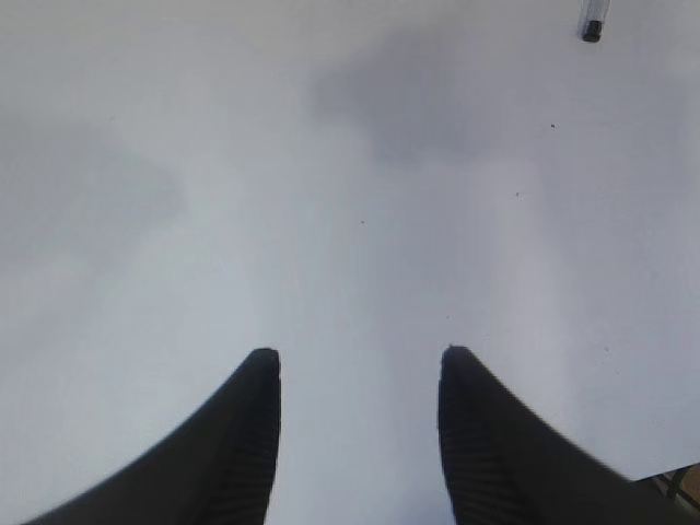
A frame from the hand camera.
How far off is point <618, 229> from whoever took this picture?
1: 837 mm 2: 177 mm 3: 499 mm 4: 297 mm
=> 4
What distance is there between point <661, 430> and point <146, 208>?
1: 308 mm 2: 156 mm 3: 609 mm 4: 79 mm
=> 1
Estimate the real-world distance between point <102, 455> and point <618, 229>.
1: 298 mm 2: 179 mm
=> 1
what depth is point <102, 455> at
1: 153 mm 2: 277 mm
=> 2
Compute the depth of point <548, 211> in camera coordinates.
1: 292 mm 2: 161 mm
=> 1
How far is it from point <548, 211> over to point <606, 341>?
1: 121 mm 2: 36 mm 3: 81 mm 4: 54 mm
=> 3
